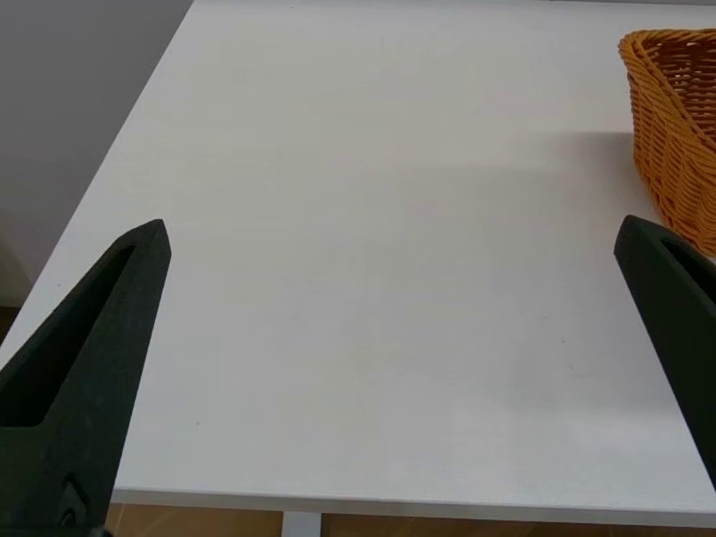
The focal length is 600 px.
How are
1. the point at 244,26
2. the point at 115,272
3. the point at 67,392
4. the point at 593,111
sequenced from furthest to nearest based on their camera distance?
1. the point at 244,26
2. the point at 593,111
3. the point at 115,272
4. the point at 67,392

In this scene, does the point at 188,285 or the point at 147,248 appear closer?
the point at 147,248

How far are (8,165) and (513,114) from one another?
76.8 cm

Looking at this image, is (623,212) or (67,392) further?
(623,212)

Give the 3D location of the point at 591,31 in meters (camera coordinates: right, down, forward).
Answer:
(0.252, -0.255, 0.636)

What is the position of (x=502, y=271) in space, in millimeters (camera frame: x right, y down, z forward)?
(93, 2, 386)

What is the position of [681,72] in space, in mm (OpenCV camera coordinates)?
(242, -147, 442)

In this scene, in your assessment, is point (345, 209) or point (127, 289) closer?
point (127, 289)

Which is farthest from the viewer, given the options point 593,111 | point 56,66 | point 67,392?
point 56,66

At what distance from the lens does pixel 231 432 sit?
0.997 feet

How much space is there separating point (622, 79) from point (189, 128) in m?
0.41

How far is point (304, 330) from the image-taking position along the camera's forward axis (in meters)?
0.35

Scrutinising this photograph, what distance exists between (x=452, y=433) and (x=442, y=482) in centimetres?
2.7

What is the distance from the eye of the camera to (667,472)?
294 millimetres

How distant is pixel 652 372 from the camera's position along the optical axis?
1.102 feet

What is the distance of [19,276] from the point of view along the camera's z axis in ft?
3.61

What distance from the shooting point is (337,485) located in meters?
0.29

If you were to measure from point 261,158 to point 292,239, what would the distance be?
0.10m

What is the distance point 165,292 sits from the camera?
36.7 cm

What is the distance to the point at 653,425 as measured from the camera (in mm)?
312

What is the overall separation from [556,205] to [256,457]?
27.7 centimetres

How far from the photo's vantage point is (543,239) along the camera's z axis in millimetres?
408
